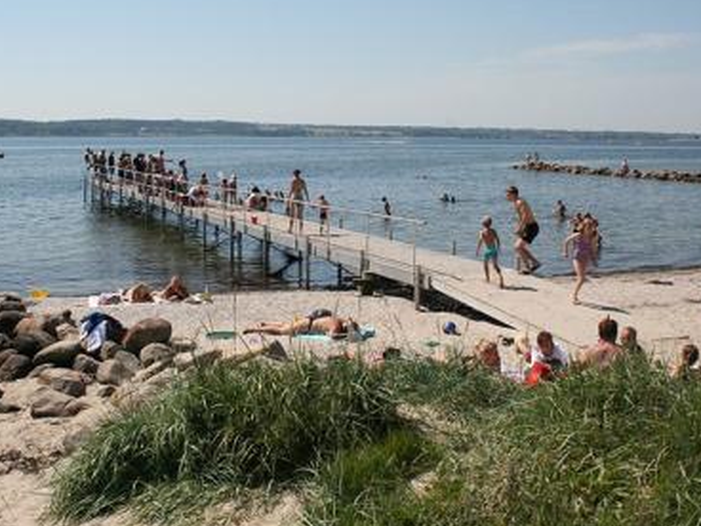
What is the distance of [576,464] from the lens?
5.40m

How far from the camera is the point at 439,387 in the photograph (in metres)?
7.80

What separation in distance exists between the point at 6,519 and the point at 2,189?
56.9m

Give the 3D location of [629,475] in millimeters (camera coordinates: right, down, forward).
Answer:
(1539, 1175, 5291)

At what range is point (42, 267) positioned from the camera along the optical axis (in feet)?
86.1

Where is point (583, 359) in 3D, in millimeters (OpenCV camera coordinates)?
(2002, 829, 8233)

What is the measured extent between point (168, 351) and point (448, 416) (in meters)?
5.72

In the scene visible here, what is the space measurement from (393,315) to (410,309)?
3.00ft

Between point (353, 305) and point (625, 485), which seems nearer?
point (625, 485)

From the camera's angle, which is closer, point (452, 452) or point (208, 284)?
point (452, 452)

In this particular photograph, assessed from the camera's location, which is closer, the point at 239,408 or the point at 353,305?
the point at 239,408

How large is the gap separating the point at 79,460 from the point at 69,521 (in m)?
0.57

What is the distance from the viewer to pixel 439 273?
17.2 m

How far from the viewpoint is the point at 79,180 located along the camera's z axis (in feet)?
237

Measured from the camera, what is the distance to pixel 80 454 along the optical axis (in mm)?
7383

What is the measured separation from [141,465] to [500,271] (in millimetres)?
10478

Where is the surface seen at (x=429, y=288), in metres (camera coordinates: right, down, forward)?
(1.39, 0.46, 16.73)

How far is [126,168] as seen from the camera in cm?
3732

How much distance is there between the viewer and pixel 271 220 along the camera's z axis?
25.4 meters

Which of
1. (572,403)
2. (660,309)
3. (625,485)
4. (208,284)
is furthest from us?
(208,284)

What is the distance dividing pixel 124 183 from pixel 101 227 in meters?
2.40

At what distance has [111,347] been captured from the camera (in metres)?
12.8

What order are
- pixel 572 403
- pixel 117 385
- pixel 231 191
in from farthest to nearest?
pixel 231 191
pixel 117 385
pixel 572 403
